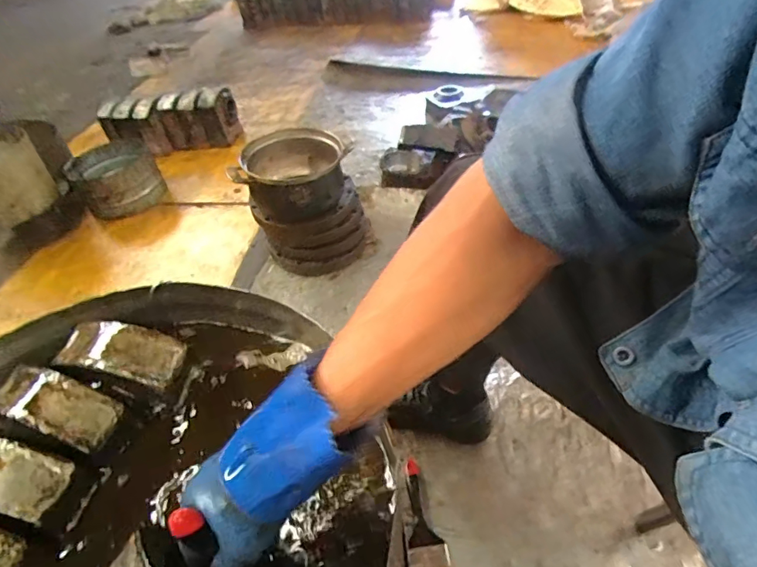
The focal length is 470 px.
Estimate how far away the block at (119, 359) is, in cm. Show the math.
Edges: (69, 337), (181, 365)
Physical span ≈ 13.9 cm
Span in pixels = √((181 - 69)² + (365 - 337)²) = 115 px
Depth = focal length × physical span / span in pixels = 470 × 13.9 / 115 = 56.8 cm
